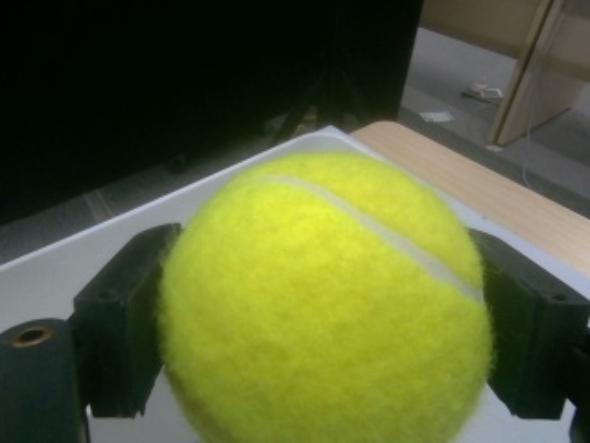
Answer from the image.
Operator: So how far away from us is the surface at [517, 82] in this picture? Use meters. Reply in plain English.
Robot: The distance between the lens and the surface at [517, 82] is 1.47m.
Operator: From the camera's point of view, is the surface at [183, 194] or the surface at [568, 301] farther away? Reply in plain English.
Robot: Out of the surface at [568, 301] and the surface at [183, 194], the one further from the camera is the surface at [183, 194].
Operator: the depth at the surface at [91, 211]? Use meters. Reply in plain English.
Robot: From the viewpoint of this photo, the surface at [91, 211] is 1.29m away.
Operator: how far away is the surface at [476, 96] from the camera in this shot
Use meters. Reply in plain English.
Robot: The surface at [476, 96] has a depth from the camera of 1.93m.
